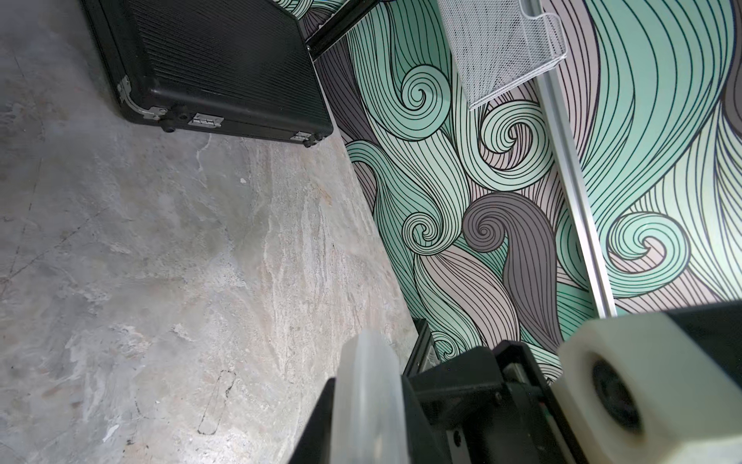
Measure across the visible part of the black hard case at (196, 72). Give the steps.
Physical size ≈ 29.6 cm
Opposite edges: (108, 72), (315, 72)
Apparent size = 315 - 108 = 207 px
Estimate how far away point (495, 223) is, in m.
0.604
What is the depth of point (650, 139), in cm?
45.1
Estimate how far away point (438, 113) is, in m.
0.581
